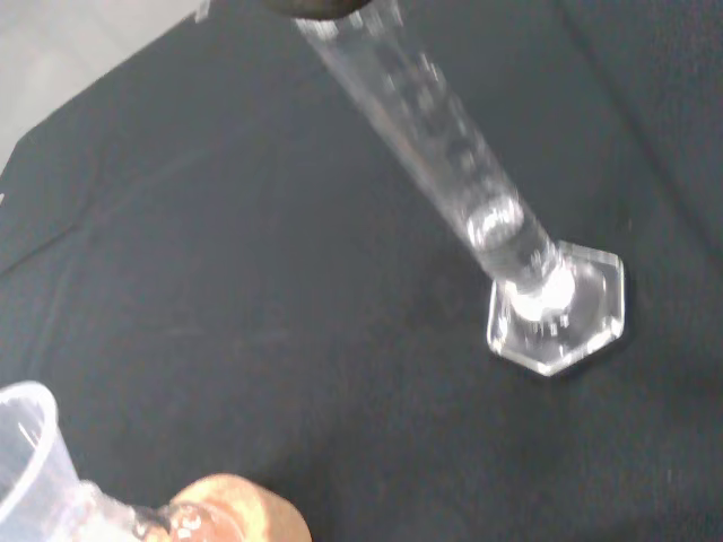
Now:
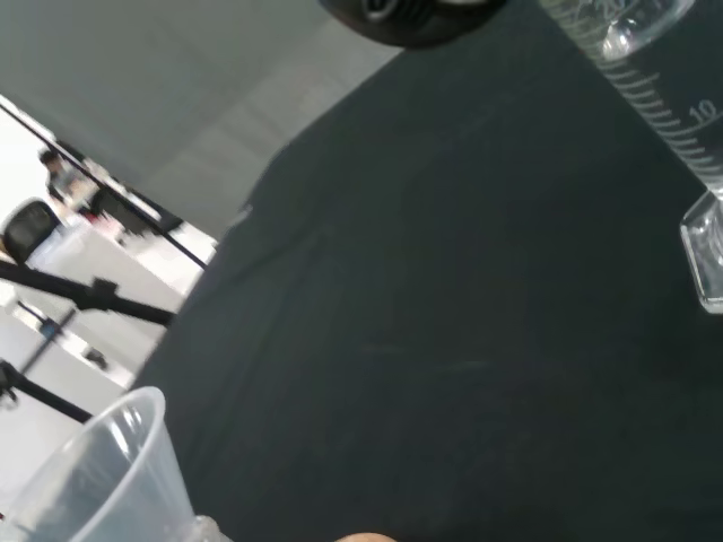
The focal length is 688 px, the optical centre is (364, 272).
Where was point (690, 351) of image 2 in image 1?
[436, 310]
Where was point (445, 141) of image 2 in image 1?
[220, 136]
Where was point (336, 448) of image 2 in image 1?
[157, 423]
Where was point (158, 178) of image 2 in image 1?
out of view
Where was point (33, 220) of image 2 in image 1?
out of view
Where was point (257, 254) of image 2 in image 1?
[24, 247]
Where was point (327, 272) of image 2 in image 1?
[115, 263]
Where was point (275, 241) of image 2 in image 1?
[44, 233]
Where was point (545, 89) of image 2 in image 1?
[307, 94]
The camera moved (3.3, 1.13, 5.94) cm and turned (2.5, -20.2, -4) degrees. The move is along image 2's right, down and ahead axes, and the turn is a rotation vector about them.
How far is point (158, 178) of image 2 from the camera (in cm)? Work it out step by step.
Match in image 1: out of view, so can't triangulate
Estimated depth ≈ 205.1 cm
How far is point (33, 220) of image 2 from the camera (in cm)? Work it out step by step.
Match in image 1: out of view, so can't triangulate
Estimated depth ≈ 319.8 cm
